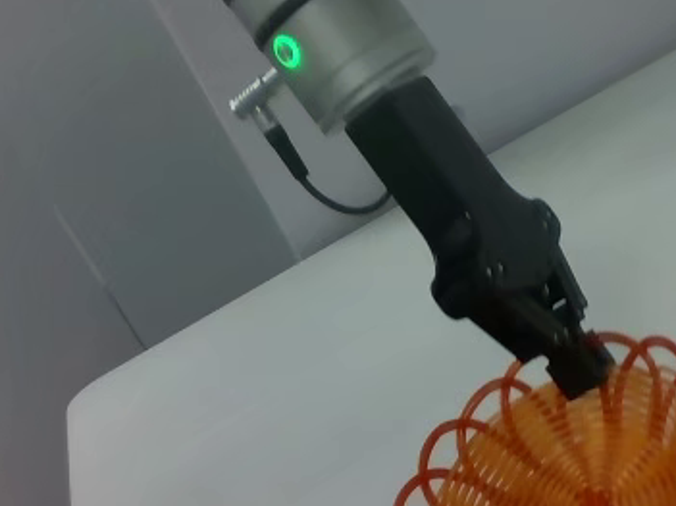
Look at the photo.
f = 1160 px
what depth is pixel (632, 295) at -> 59.8 centimeters.
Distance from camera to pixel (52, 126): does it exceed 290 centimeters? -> No.
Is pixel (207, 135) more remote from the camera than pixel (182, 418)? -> Yes.
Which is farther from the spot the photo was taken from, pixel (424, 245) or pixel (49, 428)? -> Pixel (49, 428).
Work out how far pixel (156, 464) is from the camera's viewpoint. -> 70.2 centimeters.
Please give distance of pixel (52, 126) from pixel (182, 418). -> 56.0 centimeters.
